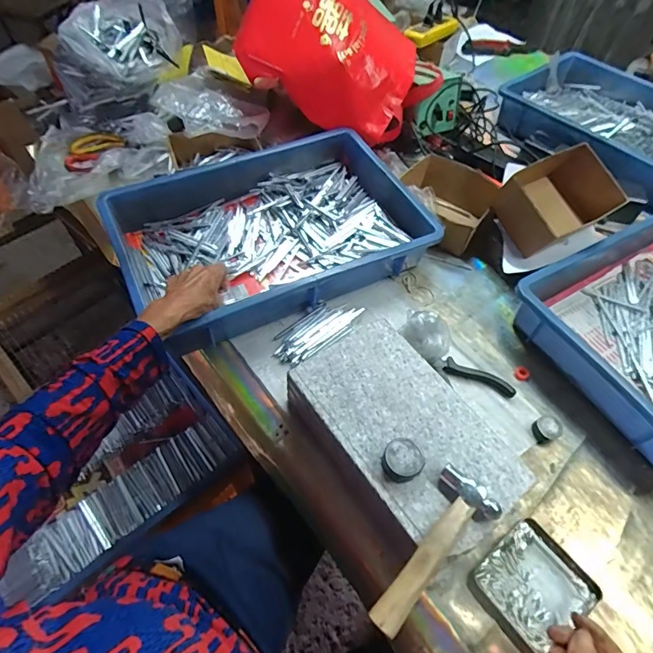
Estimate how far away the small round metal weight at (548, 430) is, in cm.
52.8
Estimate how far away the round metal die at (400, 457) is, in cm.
42.6
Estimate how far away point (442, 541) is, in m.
0.369
